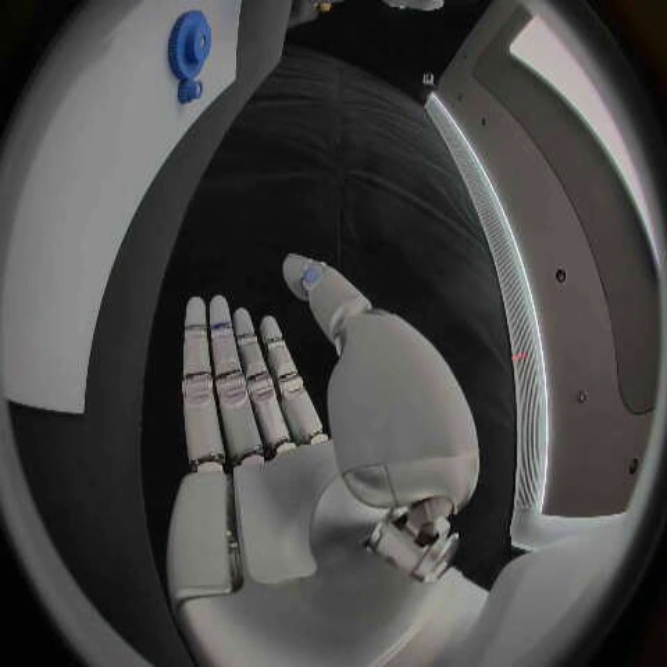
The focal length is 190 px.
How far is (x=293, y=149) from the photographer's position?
0.708 metres

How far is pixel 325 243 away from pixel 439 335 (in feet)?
1.838

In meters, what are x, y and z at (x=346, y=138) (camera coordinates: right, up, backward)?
(0.105, 0.883, -0.841)

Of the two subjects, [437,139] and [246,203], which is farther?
[437,139]

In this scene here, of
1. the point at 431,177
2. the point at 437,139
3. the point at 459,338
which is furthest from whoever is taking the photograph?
the point at 437,139

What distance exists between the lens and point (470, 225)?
1.075m

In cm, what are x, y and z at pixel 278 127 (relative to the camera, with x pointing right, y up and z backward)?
(-25.7, 85.3, -72.5)

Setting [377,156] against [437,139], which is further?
[437,139]

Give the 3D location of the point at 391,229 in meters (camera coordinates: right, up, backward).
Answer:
(0.278, 0.363, -0.752)

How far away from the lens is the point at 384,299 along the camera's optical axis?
664 millimetres

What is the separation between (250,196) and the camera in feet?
1.933

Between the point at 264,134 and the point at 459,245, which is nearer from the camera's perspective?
the point at 264,134

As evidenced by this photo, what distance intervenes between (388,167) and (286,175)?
0.603 metres

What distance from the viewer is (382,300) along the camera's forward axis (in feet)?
2.164

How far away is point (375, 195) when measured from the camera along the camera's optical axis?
77.7 centimetres

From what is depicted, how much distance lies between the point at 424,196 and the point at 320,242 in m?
0.776

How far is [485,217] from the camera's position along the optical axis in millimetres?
1173

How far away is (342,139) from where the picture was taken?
2.710 feet

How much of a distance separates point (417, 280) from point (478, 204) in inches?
52.17

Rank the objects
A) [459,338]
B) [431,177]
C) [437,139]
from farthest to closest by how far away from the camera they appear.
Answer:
[437,139] > [431,177] > [459,338]

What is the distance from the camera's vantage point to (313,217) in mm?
646

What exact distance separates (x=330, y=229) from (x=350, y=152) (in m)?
0.500

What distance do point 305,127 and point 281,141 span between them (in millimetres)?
197
